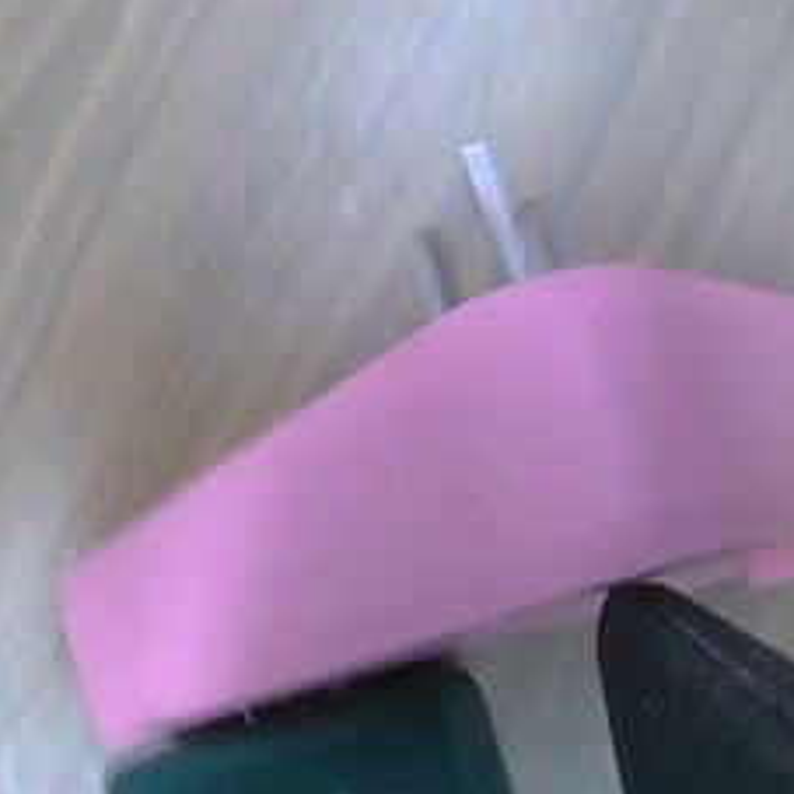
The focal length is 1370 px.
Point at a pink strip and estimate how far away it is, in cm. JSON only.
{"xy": [578, 435], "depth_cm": 13.0}
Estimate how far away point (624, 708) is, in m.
0.144
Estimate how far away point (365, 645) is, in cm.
15.2
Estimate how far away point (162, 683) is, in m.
0.193
